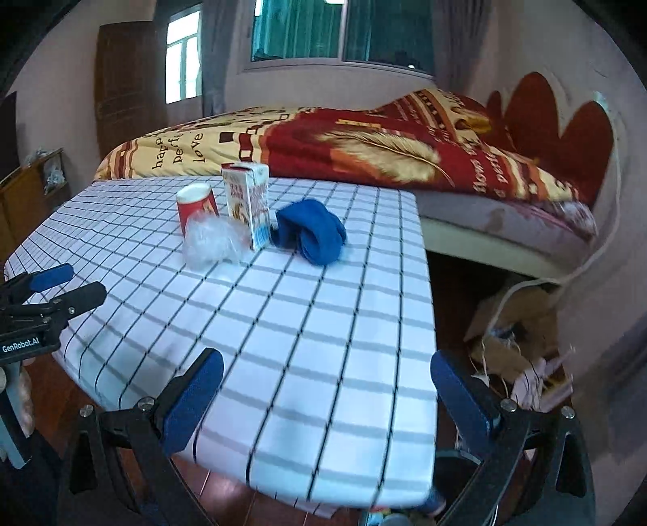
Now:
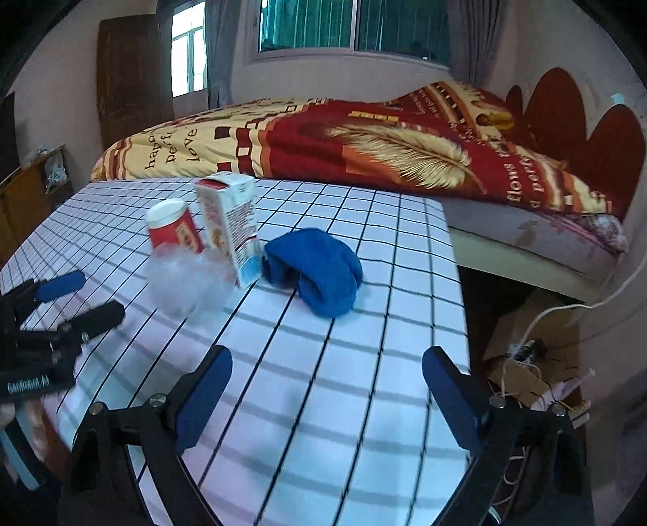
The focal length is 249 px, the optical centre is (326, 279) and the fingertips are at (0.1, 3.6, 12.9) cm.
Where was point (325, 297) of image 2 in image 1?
[319, 244]
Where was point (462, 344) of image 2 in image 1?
[426, 288]
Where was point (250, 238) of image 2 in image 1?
[263, 211]
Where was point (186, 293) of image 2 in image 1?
[217, 243]
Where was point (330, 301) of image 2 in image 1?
[323, 248]
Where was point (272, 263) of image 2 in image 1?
[280, 226]
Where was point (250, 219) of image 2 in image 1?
[264, 196]
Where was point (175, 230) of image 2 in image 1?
[203, 206]
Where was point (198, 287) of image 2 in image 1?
[227, 239]
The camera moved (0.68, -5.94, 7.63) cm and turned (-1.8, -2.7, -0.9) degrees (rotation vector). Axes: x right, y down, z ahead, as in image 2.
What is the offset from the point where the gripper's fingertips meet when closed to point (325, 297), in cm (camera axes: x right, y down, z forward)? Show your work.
In image 1: (319, 244)
Lens distortion: small
Corrected for the turn = (319, 244) rotated by (1.8, 2.7, 0.9) degrees = (331, 236)
Disparity in y = 236 - 297 = -61 px
Pixels from centre = 236 - 279 = -43 px
Depth = (focal length × move down - pixels from centre × move ahead) / disparity = (249 × (-5.94) - (-43) × 7.63) / (-61) = (-1479.06 - (-328.09)) / (-61) = -1150.97 / (-61) = 18.9 cm
Right of the camera = (x - centre x) × depth / focal length = (325 - 326) × 18.9 / 249 = -0.1 cm
Down from the camera = (y - centre y) × depth / focal length = (297 - 279) × 18.9 / 249 = 1.4 cm
From the fingertips = (right, down, depth) - fingertips = (-0.1, 1.4, 18.9) - (0.1, 3.6, 12.9) = (-0.2, -2.2, 6.0) cm
Between the fingers? no
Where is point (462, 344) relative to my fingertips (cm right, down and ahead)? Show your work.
In image 1: (426, 288)
Lens distortion: too large to triangulate
Depth by eye ≈ 19.9 cm
Right of the camera ≈ 12.5 cm
Down from the camera ≈ 6.0 cm
From the fingertips = (right, down, depth) - fingertips = (12.5, 6.0, 19.9) - (0.1, 3.6, 12.9) = (12.4, 2.4, 7.0) cm
Between the fingers? no
